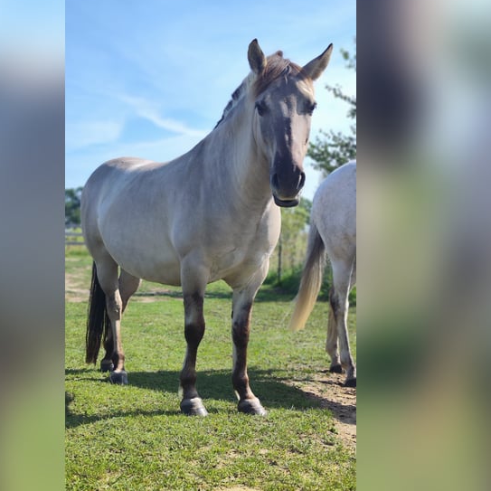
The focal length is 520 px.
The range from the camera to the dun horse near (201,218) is 2.3 metres.
